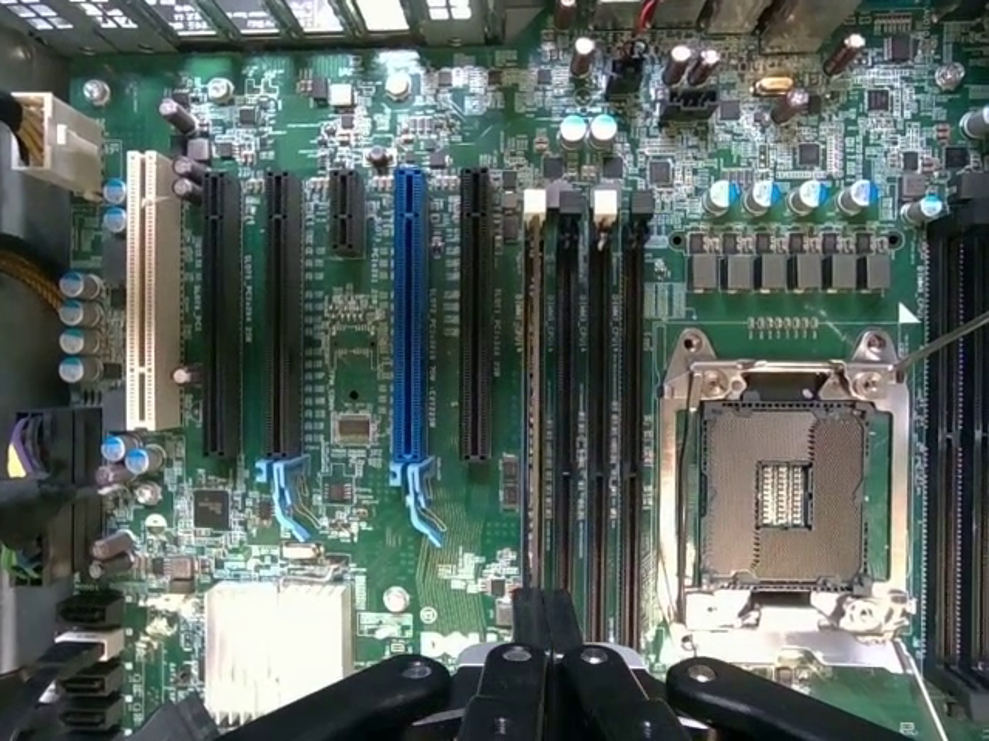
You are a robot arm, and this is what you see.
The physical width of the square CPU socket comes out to 0.048m.
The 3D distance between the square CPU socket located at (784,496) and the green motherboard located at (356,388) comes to 0.140m.
